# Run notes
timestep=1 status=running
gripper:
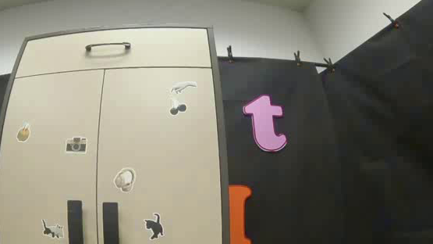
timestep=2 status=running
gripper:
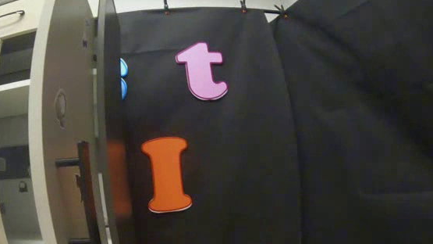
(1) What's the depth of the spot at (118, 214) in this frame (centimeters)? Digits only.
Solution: 44
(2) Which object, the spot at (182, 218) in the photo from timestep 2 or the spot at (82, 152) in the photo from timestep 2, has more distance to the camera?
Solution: spot at (182, 218) in the photo from timestep 2
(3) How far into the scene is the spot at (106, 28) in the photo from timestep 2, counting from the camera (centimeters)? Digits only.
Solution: 52
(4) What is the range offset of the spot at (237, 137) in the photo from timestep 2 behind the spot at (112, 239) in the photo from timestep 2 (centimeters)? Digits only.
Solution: 59
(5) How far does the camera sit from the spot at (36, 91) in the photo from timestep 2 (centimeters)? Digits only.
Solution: 20
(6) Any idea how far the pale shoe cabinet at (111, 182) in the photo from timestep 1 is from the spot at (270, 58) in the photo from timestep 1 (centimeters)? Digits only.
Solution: 112
